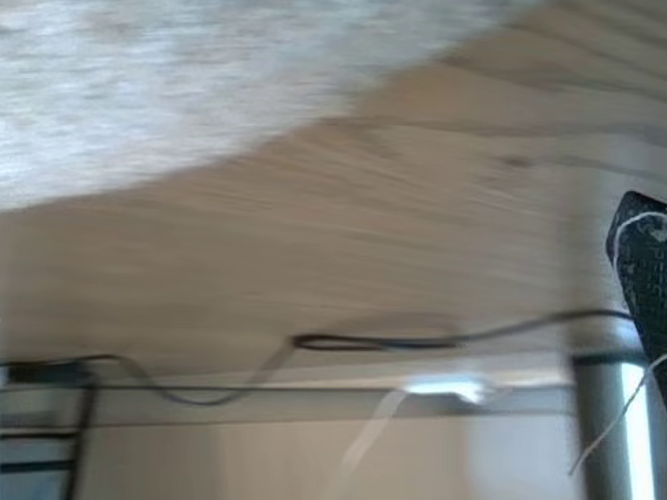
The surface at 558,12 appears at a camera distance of 9.4in.
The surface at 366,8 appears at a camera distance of 8.5in.
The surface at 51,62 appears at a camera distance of 8.4in.
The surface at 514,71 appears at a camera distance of 10.8in.
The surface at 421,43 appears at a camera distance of 9.5in.
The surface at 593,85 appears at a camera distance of 11.6in.
